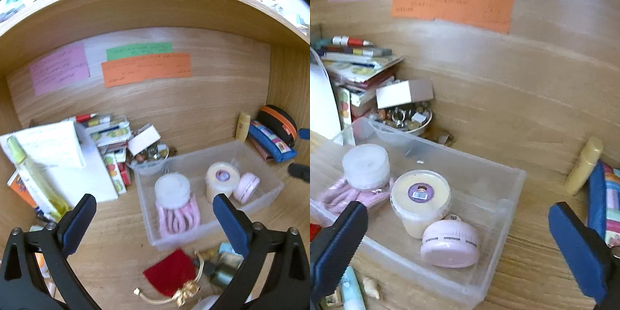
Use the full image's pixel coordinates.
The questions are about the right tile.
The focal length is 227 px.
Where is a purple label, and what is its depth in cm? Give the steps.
Location: (421, 196)
Opposite edges: (407, 193), (434, 193)
Apparent size = 434 - 407 = 27 px
Physical size ≈ 3.0 cm
Depth = focal length · physical size / apparent size = 227 · 3.0 / 27 = 25.2 cm
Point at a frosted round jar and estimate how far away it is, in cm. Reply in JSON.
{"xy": [365, 164], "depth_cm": 27.8}
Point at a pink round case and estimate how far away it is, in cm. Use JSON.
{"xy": [451, 243], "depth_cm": 19.7}
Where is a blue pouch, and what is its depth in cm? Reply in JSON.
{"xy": [609, 203], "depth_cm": 24.6}
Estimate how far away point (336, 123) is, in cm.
36.1
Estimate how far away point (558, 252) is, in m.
0.260
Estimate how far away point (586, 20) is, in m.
0.235
